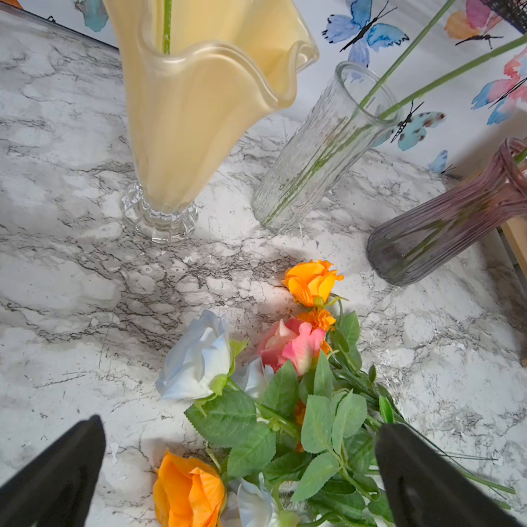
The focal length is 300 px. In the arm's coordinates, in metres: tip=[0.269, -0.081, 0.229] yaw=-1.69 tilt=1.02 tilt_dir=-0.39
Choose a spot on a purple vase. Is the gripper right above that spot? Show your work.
Purple vase: at (462, 215)
Where the gripper would land: (145, 439)
Error right in the image ≈ 0.327 m
Error up in the image ≈ 0.227 m
Image right, in the arm's axes = (cos(yaw), sin(yaw)) = (cos(-1.69), sin(-1.69)) = (-0.119, -0.993)
Image up, in the arm's axes = (-sin(yaw), cos(yaw)) = (0.993, -0.119)
Move = error right · image right + error up · image up = 0.327 · (-0.119, -0.993) + 0.227 · (0.993, -0.119) = (0.186, -0.352) m
New position = tip + move = (0.269, -0.081) + (0.186, -0.352) = (0.455, -0.433) m
Length of the move = √(0.186² + (-0.352)²) = 0.398 m
Lined up (within 0.02 m)? 0.398 ≥ 0.02, so no
